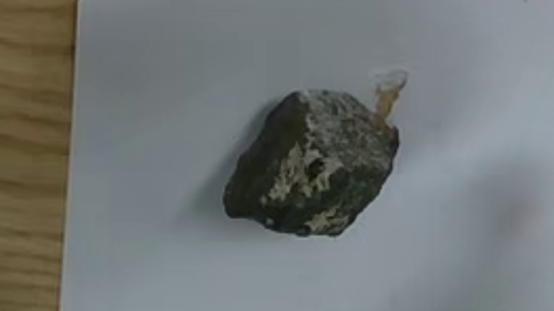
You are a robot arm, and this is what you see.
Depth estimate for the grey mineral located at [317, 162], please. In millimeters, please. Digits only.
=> 115
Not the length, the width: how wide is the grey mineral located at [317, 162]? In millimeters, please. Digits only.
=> 20
